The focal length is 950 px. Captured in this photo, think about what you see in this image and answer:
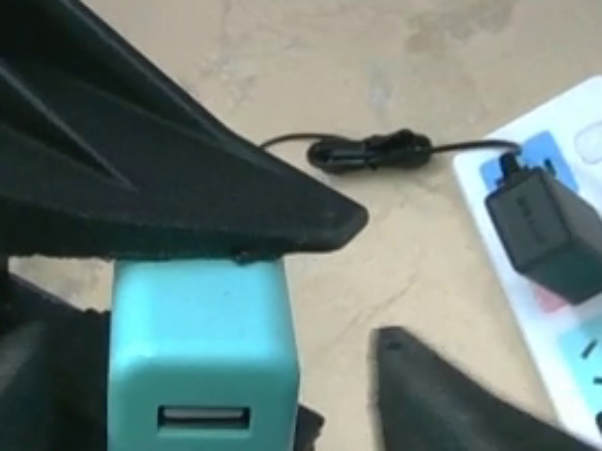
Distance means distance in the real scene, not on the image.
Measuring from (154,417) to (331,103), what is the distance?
1.338ft

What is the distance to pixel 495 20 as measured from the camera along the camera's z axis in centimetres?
48.6

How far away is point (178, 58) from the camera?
1.973 ft

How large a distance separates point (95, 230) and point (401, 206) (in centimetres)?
34.9

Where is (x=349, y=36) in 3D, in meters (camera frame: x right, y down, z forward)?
(0.026, -0.107, 0.534)

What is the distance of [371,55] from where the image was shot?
1.704 ft

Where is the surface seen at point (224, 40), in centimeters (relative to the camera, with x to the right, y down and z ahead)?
(-4.9, -11.6, 58.5)

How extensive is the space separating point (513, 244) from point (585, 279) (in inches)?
1.33

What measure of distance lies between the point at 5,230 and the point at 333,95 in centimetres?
40.3

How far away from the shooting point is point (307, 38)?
1.801 feet

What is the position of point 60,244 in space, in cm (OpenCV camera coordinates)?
(-3.5, 0.3, 13.5)

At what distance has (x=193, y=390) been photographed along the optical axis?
12.6 centimetres

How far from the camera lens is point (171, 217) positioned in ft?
0.458

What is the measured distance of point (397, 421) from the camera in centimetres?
11.7

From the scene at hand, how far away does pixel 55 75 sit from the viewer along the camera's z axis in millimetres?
154

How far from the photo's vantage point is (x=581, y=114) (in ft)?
1.343
